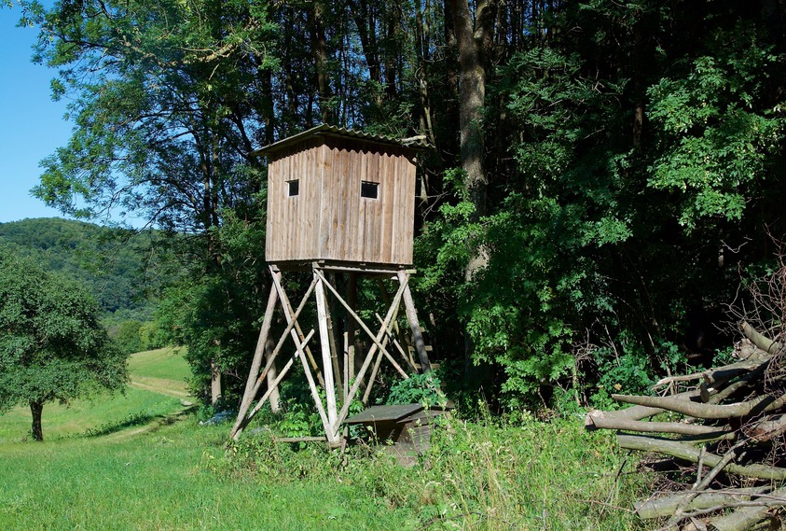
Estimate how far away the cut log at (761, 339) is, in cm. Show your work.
Opposite edges: (740, 324), (780, 349)
True span ≈ 40.8 cm
Span in pixels = √((780 − 740)² + (349 − 324)²) = 47 px
Focal length ≈ 670 px
Distance from the camera = focal length × true span ÷ span in pixels = 670 × 40.8 ÷ 47 = 581.6 cm
